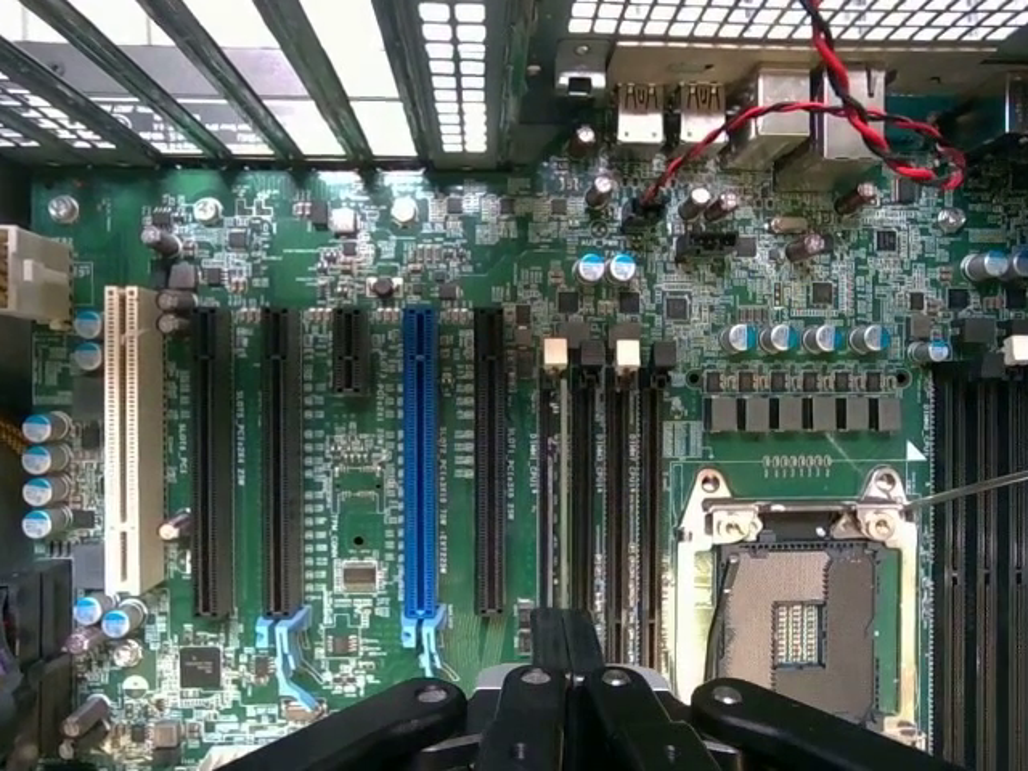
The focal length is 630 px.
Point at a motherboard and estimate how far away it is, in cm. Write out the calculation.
Pixel: (370, 418)
Endpoints: (39, 472), (933, 444)
Apparent span = sqrt((933 - 39)^2 + (472 - 444)^2) = 894 px
Physical span ≈ 27.0 cm
Depth = focal length * physical span / apparent span = 630 * 27.0 / 894 = 19.0 cm
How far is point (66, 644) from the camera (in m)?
0.177
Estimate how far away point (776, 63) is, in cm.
16.4
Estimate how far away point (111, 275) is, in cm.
18.7
